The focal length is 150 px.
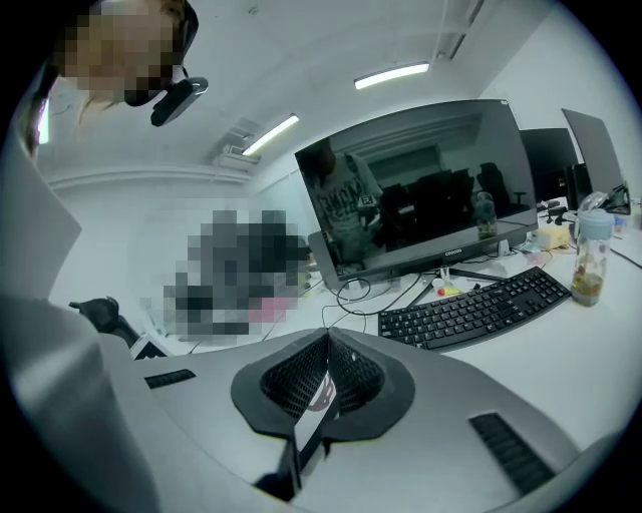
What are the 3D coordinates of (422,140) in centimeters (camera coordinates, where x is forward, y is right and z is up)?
(25.5, 21.0, 25.3)

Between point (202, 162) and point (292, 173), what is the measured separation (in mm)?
2090

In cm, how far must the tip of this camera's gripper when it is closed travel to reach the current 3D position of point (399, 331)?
23.7

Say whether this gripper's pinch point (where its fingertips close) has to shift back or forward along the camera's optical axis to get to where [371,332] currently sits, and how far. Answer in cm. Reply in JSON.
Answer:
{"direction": "forward", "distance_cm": 21.1}

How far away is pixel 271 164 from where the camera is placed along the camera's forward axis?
10.163 ft

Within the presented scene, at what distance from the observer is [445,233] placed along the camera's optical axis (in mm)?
302

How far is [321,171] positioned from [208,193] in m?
3.553

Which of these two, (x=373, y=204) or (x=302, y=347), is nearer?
(x=302, y=347)

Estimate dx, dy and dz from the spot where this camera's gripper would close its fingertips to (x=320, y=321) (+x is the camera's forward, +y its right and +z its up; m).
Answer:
(0.328, -0.015, -0.147)

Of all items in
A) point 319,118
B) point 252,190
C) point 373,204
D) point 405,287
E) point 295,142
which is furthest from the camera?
point 252,190

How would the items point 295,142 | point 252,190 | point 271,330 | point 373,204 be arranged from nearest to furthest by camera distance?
1. point 373,204
2. point 271,330
3. point 295,142
4. point 252,190

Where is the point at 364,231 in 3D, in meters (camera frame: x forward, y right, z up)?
(0.358, 0.089, 0.056)

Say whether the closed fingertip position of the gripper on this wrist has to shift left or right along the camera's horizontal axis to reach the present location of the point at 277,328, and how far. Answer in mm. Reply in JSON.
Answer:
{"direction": "left", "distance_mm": 163}

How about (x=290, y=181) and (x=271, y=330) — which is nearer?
(x=271, y=330)

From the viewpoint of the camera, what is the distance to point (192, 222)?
7.400ft

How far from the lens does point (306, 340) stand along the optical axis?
8.3 cm

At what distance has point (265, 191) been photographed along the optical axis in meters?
3.351

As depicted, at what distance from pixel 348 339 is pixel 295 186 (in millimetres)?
3449

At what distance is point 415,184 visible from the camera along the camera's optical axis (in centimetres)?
29.1

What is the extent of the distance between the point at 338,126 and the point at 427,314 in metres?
3.424

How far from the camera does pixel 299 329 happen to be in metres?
0.428

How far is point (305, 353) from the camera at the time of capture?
0.246 ft

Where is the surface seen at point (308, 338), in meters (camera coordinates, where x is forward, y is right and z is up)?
(0.085, -0.012, -0.051)

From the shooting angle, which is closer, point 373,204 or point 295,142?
point 373,204

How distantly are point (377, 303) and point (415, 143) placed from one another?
0.420m

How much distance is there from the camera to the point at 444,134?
233 millimetres

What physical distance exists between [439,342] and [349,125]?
343.7cm
